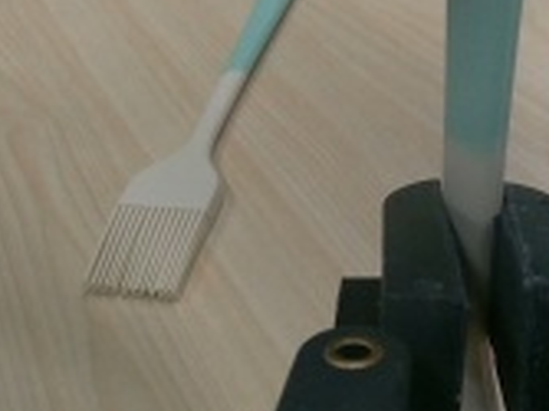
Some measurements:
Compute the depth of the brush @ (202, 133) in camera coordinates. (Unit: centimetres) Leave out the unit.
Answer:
26
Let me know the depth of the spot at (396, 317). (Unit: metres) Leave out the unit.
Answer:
0.07
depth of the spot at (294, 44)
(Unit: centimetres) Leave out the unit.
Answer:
29
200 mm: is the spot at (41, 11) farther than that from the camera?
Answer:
Yes
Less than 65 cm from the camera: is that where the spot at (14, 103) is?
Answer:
Yes
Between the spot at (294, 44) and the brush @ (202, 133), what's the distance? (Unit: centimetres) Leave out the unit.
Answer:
6
